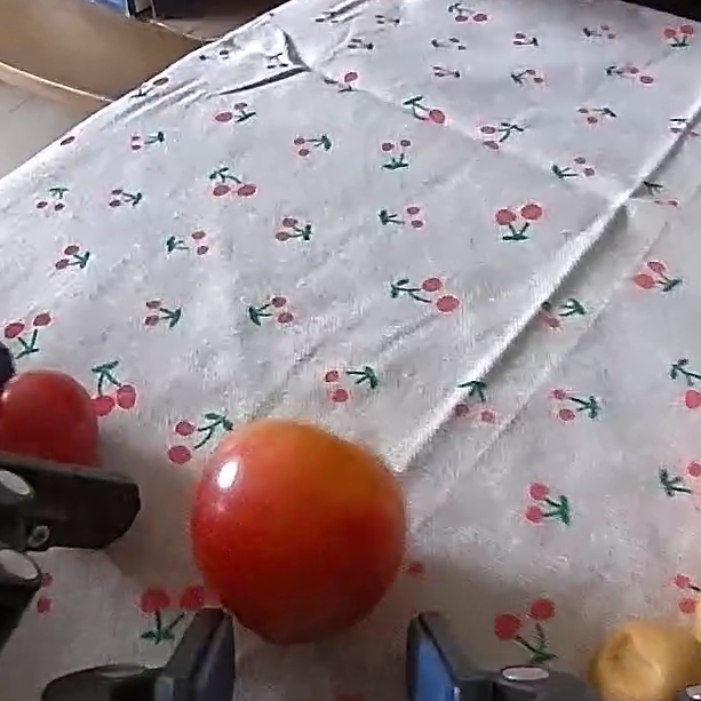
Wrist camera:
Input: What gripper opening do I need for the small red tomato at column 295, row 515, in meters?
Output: Best guess: 0.041 m.
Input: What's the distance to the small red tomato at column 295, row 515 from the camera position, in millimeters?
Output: It's about 150 mm away.
